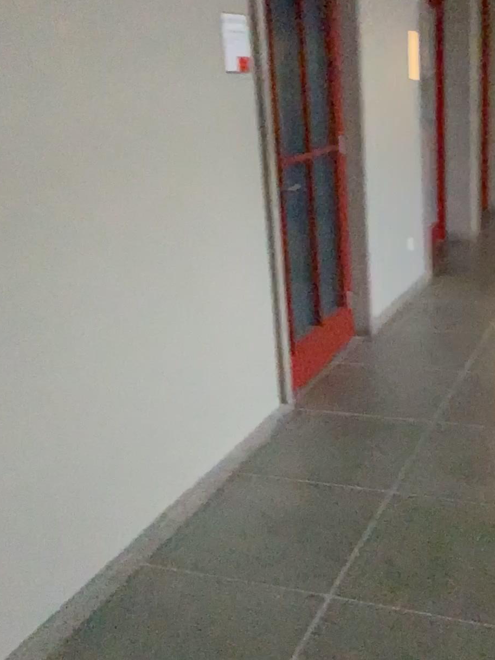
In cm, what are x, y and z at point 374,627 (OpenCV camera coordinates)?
(35, 81, 235)

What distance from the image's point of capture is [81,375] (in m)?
2.54

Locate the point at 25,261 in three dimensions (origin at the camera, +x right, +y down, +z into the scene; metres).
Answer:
(-0.58, -0.18, 2.28)

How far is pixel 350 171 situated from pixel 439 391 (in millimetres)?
1390

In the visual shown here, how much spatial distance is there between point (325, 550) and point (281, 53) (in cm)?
233

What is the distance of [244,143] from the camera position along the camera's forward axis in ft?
11.4

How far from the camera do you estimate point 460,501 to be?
300 centimetres

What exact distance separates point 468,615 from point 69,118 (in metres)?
1.76

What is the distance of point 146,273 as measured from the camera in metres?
2.84

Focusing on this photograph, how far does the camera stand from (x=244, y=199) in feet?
11.5

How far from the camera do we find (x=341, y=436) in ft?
11.9

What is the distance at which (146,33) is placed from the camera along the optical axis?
2.76m

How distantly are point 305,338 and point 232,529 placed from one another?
5.14 ft

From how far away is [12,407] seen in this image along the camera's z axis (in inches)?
89.3

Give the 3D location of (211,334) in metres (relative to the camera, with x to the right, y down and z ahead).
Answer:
(-0.13, 0.02, 3.29)

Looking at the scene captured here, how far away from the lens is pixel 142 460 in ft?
9.42

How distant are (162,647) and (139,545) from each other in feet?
1.73
